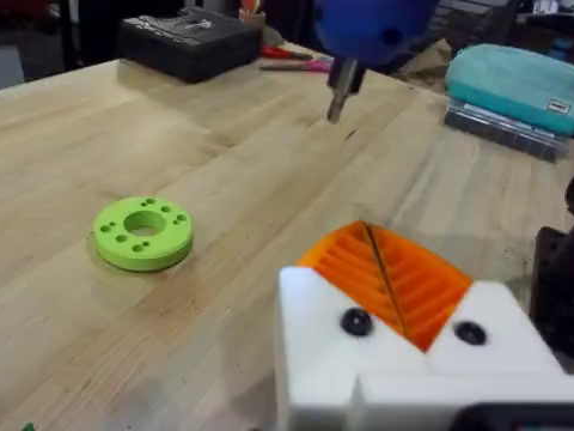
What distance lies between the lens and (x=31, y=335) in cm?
30.1

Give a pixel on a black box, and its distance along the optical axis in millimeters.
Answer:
(189,43), 692 millimeters

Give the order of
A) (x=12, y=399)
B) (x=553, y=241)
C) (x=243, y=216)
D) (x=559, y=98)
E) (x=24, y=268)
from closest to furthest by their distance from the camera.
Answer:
(x=12, y=399)
(x=24, y=268)
(x=243, y=216)
(x=553, y=241)
(x=559, y=98)

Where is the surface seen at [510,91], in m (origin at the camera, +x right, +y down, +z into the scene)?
(0.369, -0.206, 0.751)

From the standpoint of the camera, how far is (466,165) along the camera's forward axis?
671 mm

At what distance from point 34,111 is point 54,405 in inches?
16.65

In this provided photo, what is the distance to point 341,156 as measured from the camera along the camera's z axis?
61.9cm

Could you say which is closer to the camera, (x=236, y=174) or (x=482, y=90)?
(x=236, y=174)

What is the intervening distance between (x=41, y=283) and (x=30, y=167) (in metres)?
0.178

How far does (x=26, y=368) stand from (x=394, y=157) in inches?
20.75

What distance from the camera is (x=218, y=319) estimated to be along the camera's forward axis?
1.143 feet

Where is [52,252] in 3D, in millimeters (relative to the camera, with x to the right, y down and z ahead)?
(-205, 32, 367)

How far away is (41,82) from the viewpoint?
61.8cm

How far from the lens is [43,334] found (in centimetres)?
30.3

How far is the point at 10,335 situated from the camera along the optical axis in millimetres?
297

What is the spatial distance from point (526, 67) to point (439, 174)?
0.952 feet

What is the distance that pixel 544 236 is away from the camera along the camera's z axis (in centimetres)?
51.8

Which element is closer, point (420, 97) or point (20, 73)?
point (420, 97)

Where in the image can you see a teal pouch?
[521,78]
